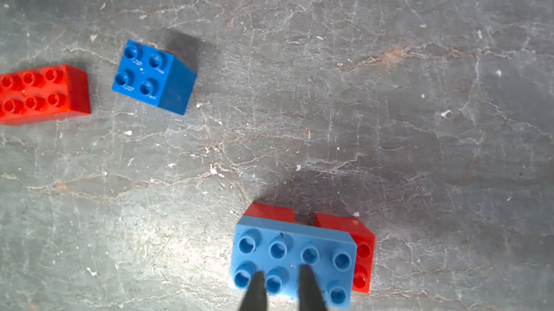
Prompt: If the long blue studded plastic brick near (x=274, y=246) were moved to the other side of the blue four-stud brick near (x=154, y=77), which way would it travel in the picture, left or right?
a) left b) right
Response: a)

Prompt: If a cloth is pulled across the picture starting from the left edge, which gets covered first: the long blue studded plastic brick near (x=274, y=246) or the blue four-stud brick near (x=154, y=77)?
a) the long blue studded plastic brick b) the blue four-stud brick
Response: b)

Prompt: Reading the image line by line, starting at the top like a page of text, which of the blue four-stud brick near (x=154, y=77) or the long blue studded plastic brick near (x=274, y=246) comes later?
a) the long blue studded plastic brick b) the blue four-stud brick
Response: a)

